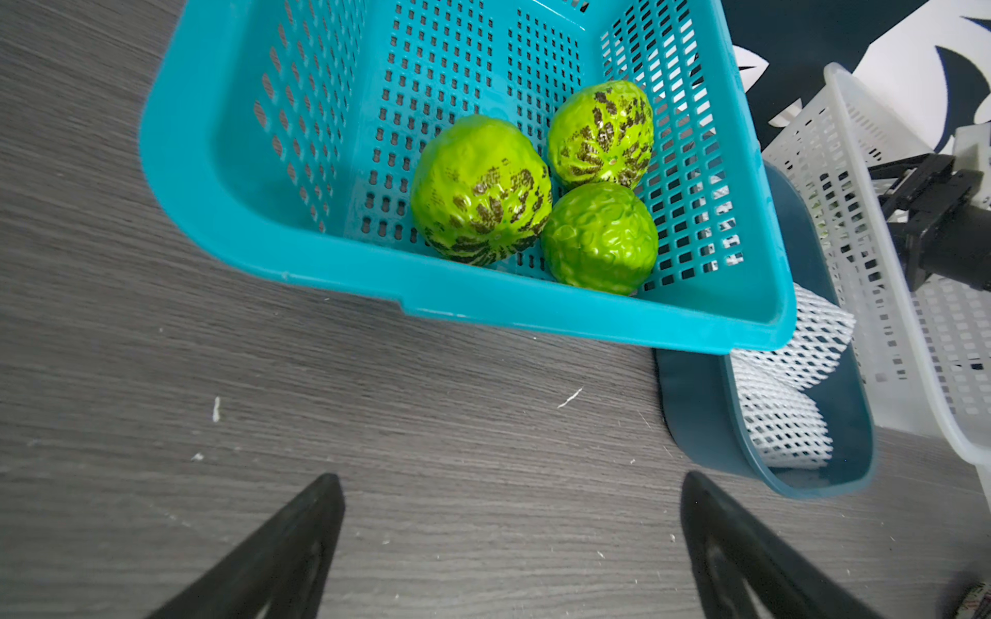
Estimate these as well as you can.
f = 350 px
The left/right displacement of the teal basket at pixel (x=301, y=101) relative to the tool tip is 80 mm left.
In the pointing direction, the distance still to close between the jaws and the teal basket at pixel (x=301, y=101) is 92 mm.
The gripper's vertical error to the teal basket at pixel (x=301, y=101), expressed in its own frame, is 91 mm up.
